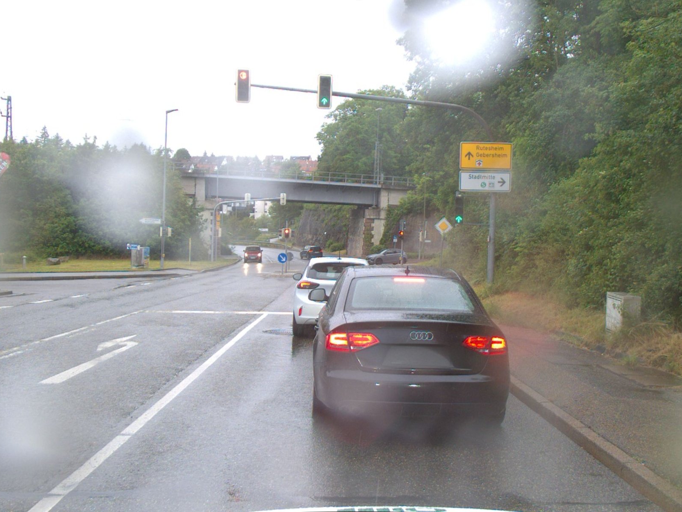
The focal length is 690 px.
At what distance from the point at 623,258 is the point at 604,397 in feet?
19.7

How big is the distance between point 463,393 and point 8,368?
6.36m

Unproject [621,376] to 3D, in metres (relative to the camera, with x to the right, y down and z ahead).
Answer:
(3.55, 1.45, 8.64)

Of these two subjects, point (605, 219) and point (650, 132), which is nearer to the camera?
point (650, 132)

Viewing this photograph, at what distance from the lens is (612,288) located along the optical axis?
12.9 metres

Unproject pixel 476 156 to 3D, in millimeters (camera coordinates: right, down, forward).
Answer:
(4191, -2918, 21134)

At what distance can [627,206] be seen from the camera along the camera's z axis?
42.5 ft

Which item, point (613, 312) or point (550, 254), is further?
point (550, 254)

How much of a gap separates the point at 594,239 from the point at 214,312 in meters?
9.24

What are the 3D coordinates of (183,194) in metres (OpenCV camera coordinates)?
(-15.66, -5.81, 68.60)

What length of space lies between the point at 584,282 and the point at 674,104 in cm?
462

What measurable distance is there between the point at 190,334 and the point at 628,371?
25.1 ft

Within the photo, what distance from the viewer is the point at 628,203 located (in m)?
12.7

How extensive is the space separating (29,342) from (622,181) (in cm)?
1092

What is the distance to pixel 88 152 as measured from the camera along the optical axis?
64.0 metres

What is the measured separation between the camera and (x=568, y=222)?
17.0m

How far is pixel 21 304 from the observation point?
65.7ft

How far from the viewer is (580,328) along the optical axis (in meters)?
12.7

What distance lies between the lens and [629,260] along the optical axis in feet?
40.7

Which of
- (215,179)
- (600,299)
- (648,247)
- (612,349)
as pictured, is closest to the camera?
(612,349)

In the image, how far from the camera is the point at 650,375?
8.90 m

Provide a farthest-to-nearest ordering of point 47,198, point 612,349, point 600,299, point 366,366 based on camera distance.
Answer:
point 47,198 → point 600,299 → point 612,349 → point 366,366

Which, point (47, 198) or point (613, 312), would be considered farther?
point (47, 198)
